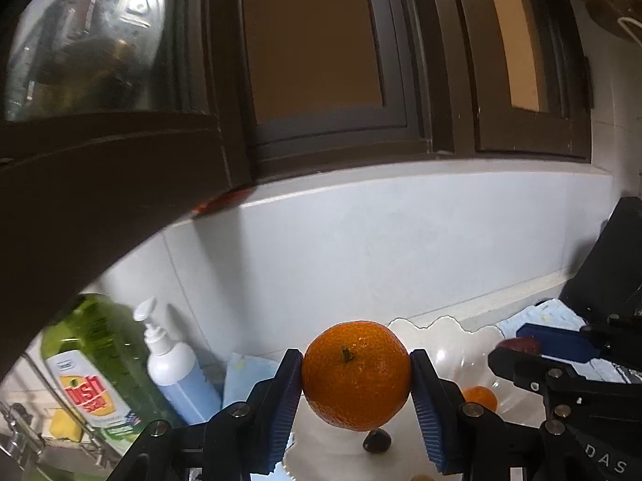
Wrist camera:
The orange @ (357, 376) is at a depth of 0.095m.
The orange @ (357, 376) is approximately 0.041m in width.
